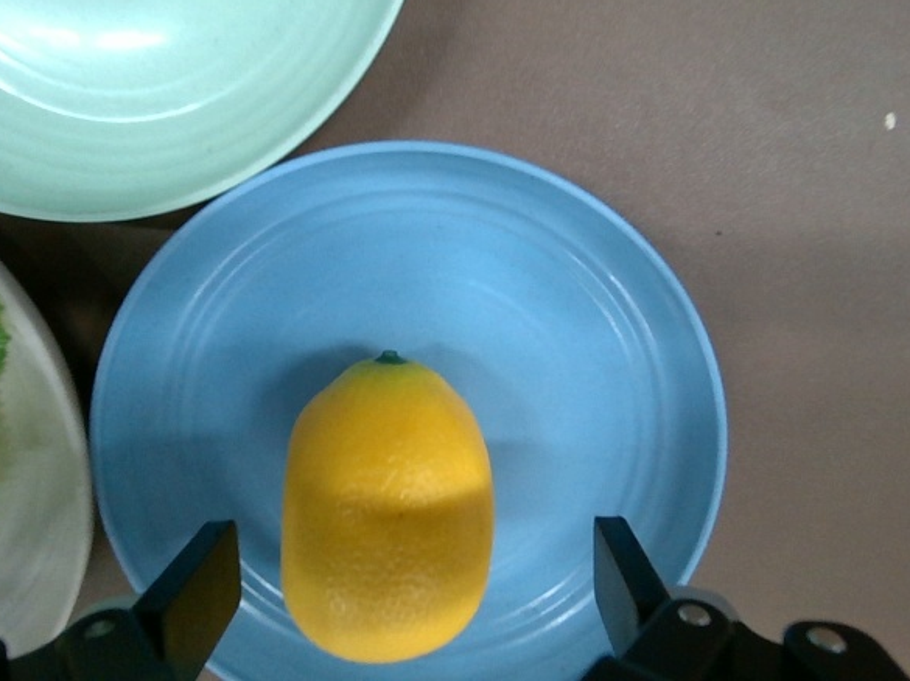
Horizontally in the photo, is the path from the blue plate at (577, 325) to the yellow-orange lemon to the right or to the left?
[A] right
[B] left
B
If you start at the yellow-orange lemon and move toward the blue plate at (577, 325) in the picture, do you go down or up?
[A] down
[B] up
B
